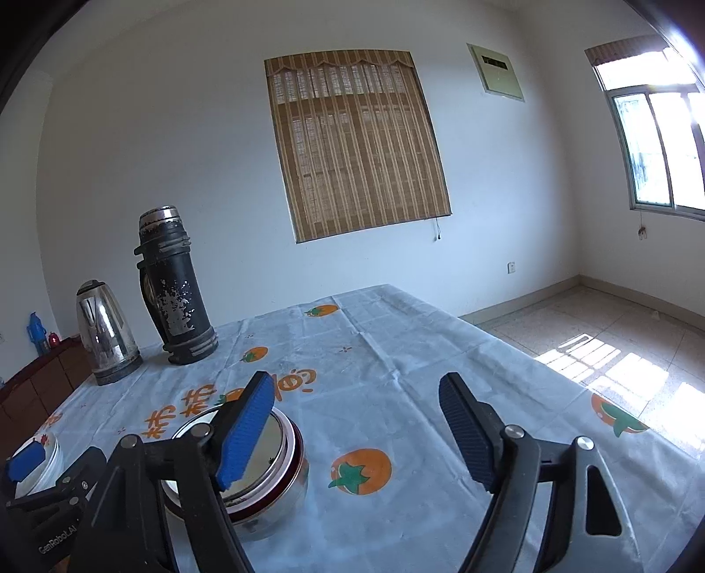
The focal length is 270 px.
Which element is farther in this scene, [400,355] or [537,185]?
[537,185]

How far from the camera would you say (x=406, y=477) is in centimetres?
18.7

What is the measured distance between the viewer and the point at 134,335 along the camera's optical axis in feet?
5.285

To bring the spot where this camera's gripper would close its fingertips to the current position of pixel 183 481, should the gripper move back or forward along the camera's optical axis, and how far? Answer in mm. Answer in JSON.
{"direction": "back", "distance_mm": 80}

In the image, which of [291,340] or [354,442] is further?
[291,340]

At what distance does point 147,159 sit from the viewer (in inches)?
52.17

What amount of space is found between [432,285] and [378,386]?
5.959 ft

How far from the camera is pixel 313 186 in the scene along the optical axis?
5.618 feet

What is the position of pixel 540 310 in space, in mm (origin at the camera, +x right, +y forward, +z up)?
(1761, 2147, -67)

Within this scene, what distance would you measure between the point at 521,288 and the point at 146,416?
2.745 meters

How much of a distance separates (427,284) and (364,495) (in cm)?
194.8

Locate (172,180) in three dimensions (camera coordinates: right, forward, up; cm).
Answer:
(-127.8, 142.7, 86.1)

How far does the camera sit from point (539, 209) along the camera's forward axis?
2086 millimetres

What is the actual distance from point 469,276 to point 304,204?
1.412 meters

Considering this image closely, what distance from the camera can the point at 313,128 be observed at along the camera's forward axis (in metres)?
1.603

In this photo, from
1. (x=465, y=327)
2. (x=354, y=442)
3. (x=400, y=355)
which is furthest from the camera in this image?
(x=465, y=327)

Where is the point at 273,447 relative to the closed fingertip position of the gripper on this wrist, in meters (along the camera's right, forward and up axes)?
(-0.057, 0.031, -0.061)

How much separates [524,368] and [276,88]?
2163mm

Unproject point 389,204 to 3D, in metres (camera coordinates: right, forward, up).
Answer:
(0.245, 1.838, 0.709)

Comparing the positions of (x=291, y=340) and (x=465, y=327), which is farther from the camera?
(x=291, y=340)

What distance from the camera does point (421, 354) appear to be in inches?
14.82

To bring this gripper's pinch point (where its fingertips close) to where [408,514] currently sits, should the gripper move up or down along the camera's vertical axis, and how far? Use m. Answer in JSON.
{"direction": "down", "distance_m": 0.118}

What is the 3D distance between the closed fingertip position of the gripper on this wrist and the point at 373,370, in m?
0.240

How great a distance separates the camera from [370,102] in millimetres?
1619

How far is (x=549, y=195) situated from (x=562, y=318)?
1.251 meters

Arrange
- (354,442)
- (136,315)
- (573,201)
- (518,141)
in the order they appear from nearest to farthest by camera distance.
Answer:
1. (354,442)
2. (136,315)
3. (518,141)
4. (573,201)

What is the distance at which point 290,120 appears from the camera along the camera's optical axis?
154.9cm
